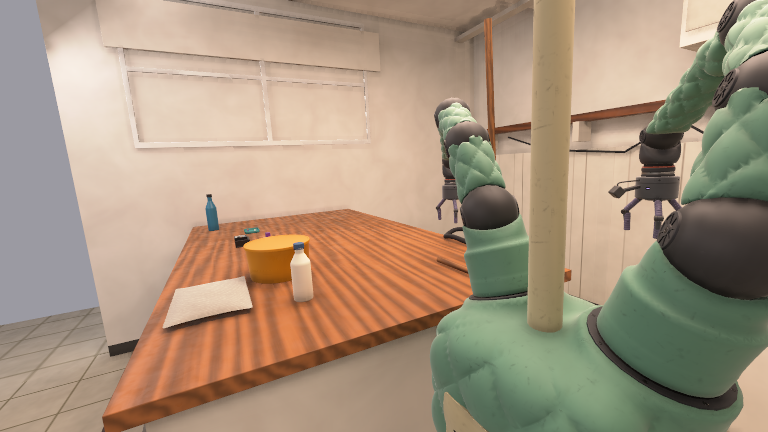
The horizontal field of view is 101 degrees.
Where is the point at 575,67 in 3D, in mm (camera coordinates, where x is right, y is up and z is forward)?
(1565, 1214, 2594)

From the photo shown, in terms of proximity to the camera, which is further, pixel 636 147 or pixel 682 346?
pixel 636 147

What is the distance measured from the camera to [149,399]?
58.4 cm

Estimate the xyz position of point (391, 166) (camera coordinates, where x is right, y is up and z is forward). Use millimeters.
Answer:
(77, 506, 3246)

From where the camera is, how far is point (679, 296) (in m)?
0.356

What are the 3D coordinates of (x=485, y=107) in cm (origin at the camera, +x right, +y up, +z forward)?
(111.7, 119.4, 349.3)

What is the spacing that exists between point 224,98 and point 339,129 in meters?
0.963

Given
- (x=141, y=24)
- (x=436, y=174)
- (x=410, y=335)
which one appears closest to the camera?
(x=410, y=335)

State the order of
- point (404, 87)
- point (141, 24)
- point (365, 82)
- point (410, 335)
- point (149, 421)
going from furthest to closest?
point (404, 87) > point (365, 82) > point (141, 24) > point (410, 335) > point (149, 421)

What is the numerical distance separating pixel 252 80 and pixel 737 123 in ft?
9.300

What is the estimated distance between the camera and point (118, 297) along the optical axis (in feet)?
7.668

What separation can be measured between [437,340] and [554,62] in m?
0.478

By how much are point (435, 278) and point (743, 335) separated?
80.8 cm

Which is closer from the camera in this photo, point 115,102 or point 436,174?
point 115,102

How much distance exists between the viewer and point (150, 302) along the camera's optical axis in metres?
2.432

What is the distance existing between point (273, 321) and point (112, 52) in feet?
8.073

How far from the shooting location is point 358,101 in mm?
3002

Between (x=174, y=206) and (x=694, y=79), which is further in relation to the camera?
(x=174, y=206)

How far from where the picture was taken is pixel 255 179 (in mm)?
2670

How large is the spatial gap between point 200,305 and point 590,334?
956 mm

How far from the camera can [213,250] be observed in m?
1.687

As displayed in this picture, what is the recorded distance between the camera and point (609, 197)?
2411 mm

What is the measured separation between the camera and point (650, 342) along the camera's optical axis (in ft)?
1.239
